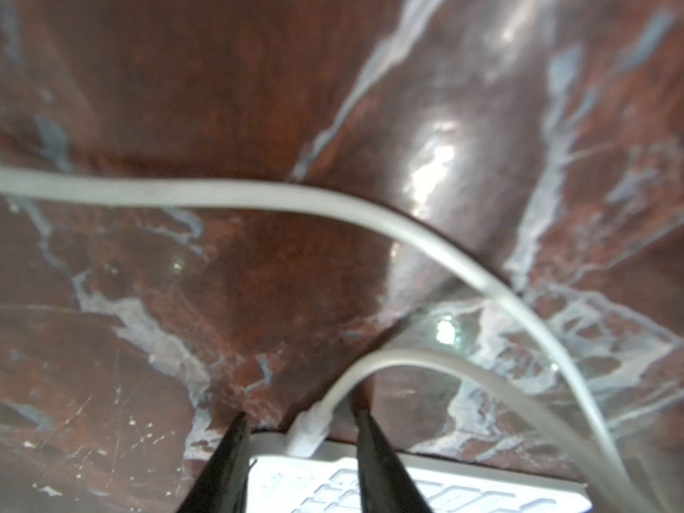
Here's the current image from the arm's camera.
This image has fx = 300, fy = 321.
Query: Nearer to camera: pixel (336, 306), or pixel (447, 463)? Tell me briefly.
Result: Pixel (336, 306) is the nearer one.
Query: How much is the distance from pixel (336, 306) to pixel (293, 350)? Tell me briefly.
Result: 18 mm
Query: What's the distance to pixel (33, 292) from the camera position? Tell me briefly.
Result: Depth: 54 mm.
Query: Of pixel (293, 350) and pixel (52, 80), which has the smaller depth? Tell me briefly.
Result: Pixel (52, 80), I think.
Query: whats closer to the camera pixel (270, 409) or pixel (208, 336)
Tell me briefly.
Result: Going with pixel (208, 336).
Query: Judging from the image, how far is pixel (270, 409) from pixel (52, 80)? Tell me briefly.
Result: That's roughly 87 mm.
